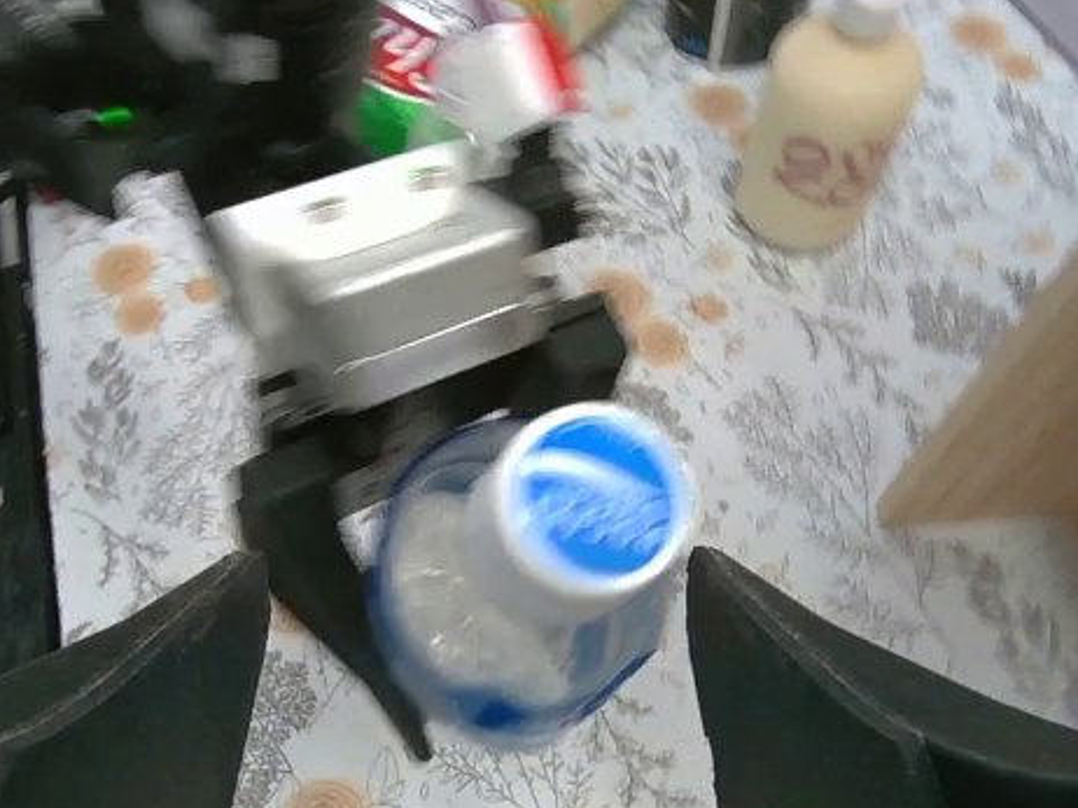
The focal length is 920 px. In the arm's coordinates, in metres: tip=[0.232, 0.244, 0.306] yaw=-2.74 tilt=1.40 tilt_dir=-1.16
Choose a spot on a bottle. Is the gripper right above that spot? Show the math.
Bottle: pixel (843, 87)
Going straight down, the gripper lands at: (475, 571)
Gap right in the picture ~ 0.169 m
Gap up in the picture ~ 0.328 m
Picture right, in the arm's axes = (cos(yaw), sin(yaw)) = (cos(-2.74), sin(-2.74)) = (-0.920, -0.391)
Picture up, in the arm's axes = (-sin(yaw), cos(yaw)) = (0.391, -0.920)
Move = gap right * picture right + gap up * picture up = 0.169 * (-0.920, -0.391) + 0.328 * (0.391, -0.920) = (-0.027, -0.368) m
New position = tip + move = (0.232, 0.244) + (-0.027, -0.368) = (0.205, -0.124) m
Distance to move = sqrt((-0.027)**2 + (-0.368)**2) = 0.369 m
Lined up (within 0.02 m)? 0.369 >= 0.02, so no
